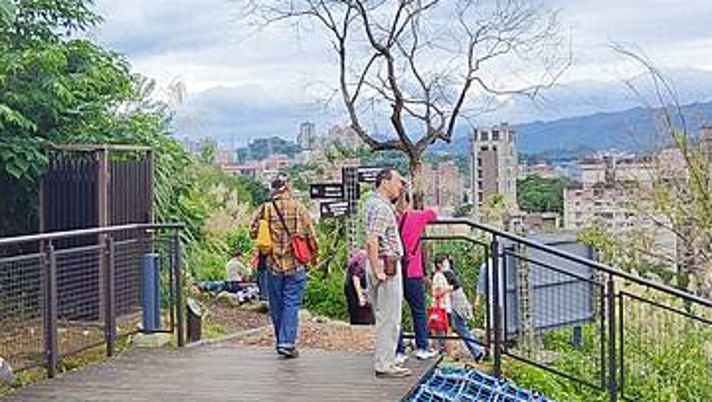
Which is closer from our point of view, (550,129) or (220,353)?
(220,353)

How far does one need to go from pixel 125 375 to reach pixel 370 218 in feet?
7.47

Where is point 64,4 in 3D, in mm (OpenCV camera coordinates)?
(-3290, -2211, 12055)

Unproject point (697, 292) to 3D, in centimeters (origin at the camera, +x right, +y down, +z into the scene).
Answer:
(412, 110, 1340)

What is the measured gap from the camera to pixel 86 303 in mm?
8535

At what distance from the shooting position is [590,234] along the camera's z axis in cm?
1434

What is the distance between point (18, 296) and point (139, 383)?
42.4 inches

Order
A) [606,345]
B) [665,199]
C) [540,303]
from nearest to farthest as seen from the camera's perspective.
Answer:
[606,345], [540,303], [665,199]

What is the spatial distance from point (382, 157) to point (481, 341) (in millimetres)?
7869

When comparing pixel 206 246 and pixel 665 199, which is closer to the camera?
pixel 665 199

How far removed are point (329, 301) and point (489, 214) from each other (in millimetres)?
2647

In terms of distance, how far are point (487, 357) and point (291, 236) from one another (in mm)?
2315

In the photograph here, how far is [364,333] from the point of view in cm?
1149

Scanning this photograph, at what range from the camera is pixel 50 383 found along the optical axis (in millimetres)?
7698

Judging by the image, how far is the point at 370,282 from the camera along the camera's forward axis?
780cm

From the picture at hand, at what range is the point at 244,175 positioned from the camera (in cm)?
2278

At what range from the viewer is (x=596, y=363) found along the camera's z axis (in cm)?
1042

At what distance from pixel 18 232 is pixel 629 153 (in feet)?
27.3

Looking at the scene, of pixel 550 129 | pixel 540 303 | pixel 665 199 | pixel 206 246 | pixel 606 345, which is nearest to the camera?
pixel 606 345

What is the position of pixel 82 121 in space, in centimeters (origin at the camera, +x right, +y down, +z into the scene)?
(-299, -86, 1165)

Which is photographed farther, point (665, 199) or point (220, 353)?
point (665, 199)

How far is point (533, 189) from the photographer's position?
783 inches

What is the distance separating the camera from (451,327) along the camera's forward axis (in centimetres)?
1004
